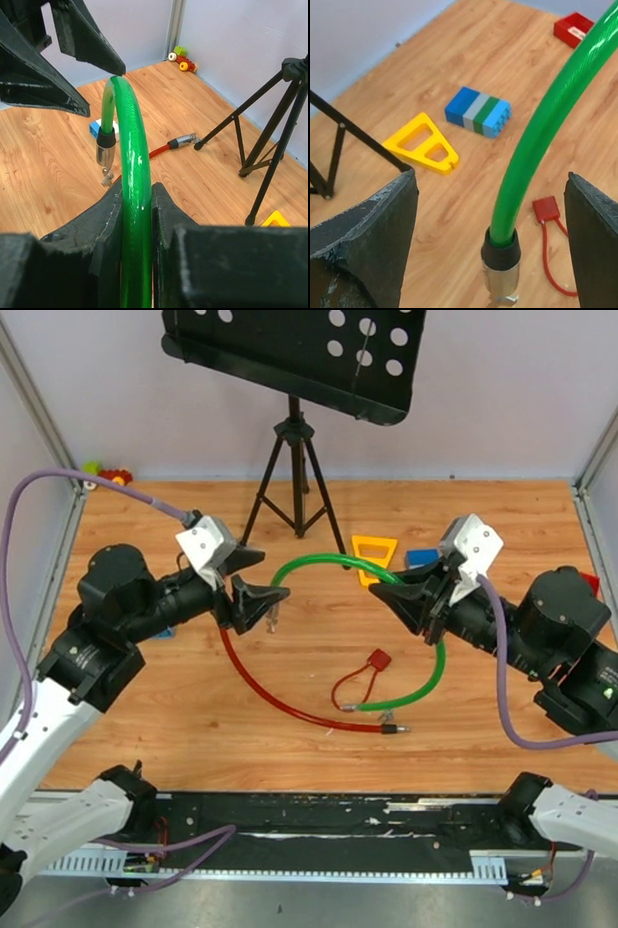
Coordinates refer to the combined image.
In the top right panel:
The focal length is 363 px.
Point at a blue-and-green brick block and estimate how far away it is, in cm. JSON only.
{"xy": [478, 111], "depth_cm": 61.9}
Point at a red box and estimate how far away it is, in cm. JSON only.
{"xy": [573, 27], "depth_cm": 77.1}
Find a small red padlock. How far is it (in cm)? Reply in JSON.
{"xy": [544, 208], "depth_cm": 51.3}
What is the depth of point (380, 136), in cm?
63.9
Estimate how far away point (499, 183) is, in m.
0.566
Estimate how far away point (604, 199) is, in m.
0.118
